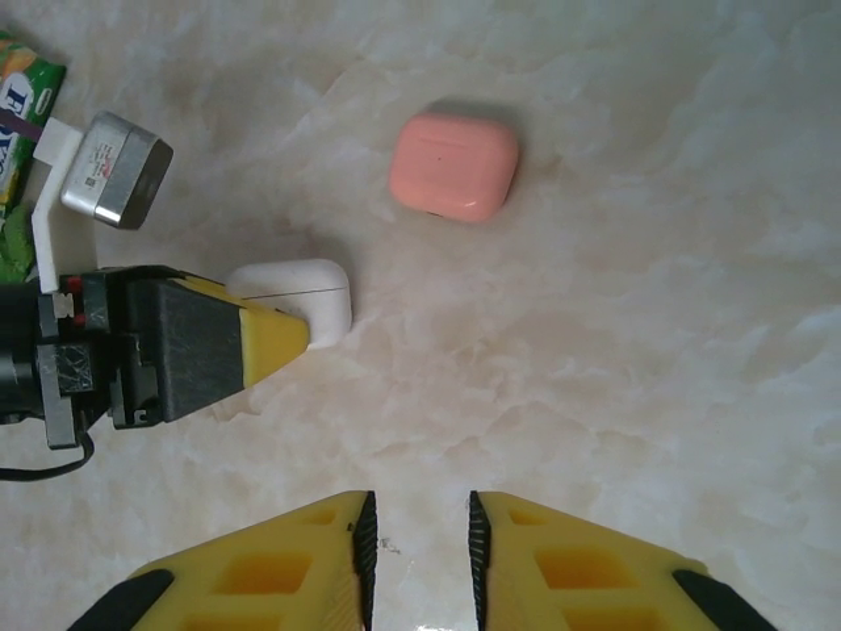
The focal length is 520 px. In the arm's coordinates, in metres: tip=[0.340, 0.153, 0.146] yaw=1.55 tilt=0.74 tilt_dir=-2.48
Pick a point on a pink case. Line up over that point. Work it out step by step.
Pink case: at (454, 163)
Going straight down, the gripper lands at: (587, 435)
Gap right in the picture ≈ -0.046 m
Gap up in the picture ≈ 0.117 m
Picture right, in the arm's axes = (cos(yaw), sin(yaw)) = (cos(1.55), sin(1.55)) = (0.021, 1.000)
Picture up, in the arm's axes = (-sin(yaw), cos(yaw)) = (-1.000, 0.021)
Move = gap right × picture right + gap up × picture up = -0.046 × (0.021, 1.000) + 0.117 × (-1.000, 0.021) = (-0.118, -0.044) m
Target = tip + move = (0.340, 0.153) + (-0.118, -0.044) = (0.222, 0.109) m
Length of the move = √((-0.118)² + (-0.044)²) = 0.126 m
Lined up before the move (within 0.02 m)? 0.126 ≥ 0.02, so no
